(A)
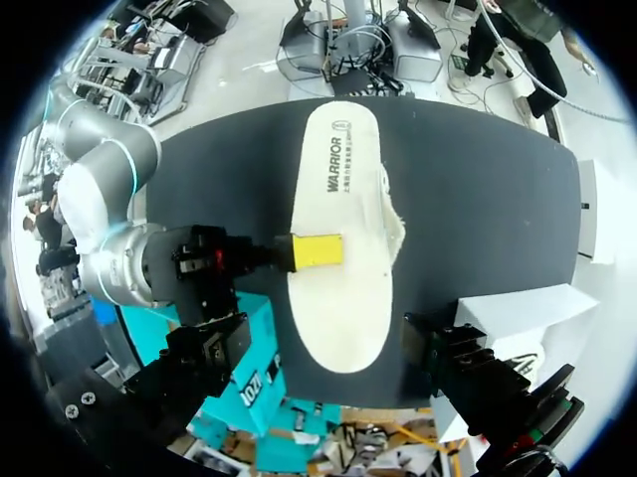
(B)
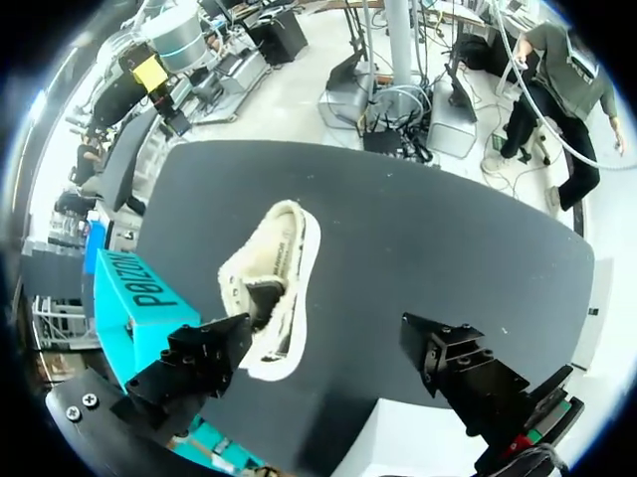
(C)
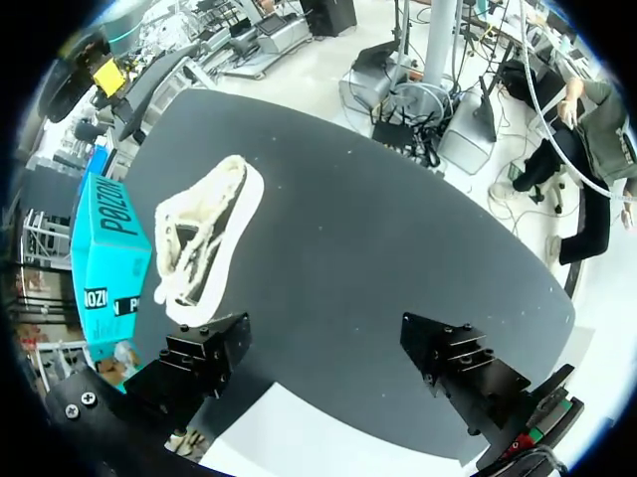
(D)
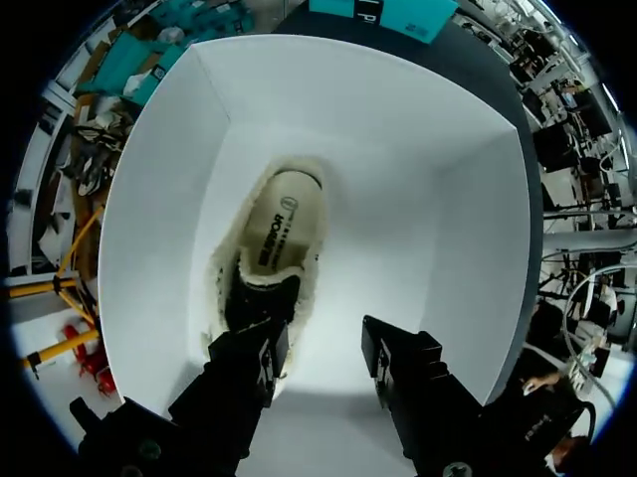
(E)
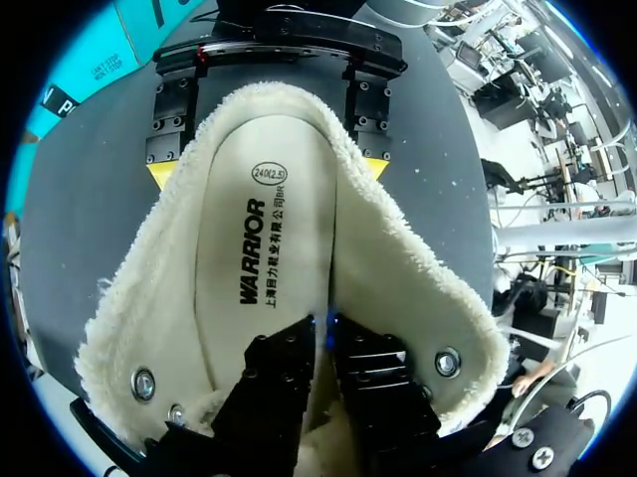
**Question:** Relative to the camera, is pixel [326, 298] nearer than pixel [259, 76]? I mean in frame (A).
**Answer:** yep

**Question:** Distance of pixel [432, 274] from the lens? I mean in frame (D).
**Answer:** 0.238 m

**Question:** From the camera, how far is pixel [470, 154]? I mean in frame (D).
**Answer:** 0.181 m

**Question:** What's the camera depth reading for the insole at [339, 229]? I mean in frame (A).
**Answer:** 0.163 m

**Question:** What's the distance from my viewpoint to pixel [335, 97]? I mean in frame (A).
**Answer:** 0.304 m

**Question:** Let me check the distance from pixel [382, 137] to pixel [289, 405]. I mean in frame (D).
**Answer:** 0.354 m

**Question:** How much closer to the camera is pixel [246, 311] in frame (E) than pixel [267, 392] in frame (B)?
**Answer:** 0.199 m

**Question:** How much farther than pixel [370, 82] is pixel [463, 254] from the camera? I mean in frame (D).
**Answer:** 0.055 m

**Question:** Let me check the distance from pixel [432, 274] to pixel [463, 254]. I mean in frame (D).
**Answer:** 0.061 m

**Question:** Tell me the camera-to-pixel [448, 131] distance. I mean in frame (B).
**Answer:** 0.724 m

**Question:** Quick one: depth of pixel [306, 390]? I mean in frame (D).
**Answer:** 0.223 m

